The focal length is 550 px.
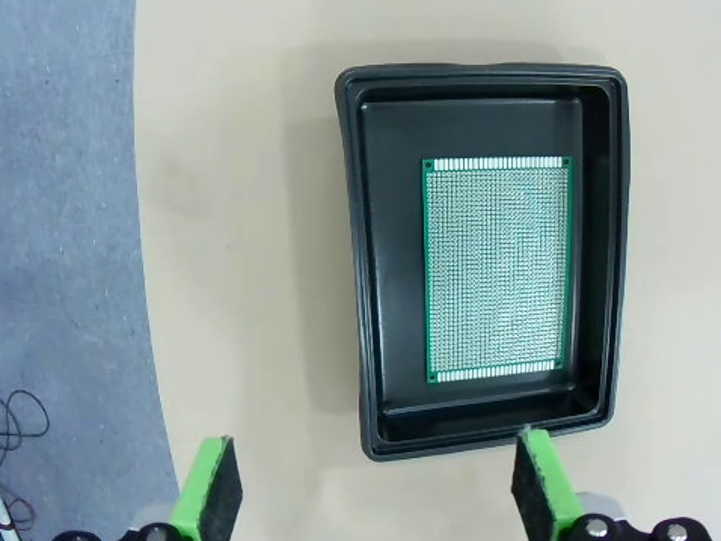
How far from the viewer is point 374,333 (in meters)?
0.262

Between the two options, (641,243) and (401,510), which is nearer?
(641,243)

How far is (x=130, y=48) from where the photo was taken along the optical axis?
100.9 centimetres

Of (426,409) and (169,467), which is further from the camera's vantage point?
(169,467)

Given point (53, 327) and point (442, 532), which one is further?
point (53, 327)

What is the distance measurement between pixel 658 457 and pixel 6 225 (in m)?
1.303

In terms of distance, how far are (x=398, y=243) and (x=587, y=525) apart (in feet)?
0.606

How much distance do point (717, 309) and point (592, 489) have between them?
0.146 metres

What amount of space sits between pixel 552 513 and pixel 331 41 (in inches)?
8.70

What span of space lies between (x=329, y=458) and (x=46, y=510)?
144.4cm

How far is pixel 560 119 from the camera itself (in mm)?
261

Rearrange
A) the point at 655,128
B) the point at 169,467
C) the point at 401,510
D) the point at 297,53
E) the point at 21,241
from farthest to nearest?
the point at 169,467
the point at 21,241
the point at 401,510
the point at 655,128
the point at 297,53

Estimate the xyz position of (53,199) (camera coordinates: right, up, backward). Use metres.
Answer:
(-0.686, 0.161, -1.081)

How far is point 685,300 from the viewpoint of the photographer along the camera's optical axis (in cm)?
29.5

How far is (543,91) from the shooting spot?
0.247m

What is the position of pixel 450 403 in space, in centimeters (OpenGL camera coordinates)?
(5.0, -7.4, -29.6)

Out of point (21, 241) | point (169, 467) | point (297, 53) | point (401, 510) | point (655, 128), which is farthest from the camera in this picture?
point (169, 467)

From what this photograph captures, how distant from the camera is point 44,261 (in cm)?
111.3

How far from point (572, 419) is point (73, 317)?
1.176m

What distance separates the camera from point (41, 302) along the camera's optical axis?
1135 millimetres

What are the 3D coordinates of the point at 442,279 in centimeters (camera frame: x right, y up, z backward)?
(4.2, -0.5, -27.9)

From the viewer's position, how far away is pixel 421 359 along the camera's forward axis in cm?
28.9

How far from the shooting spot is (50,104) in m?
1.028
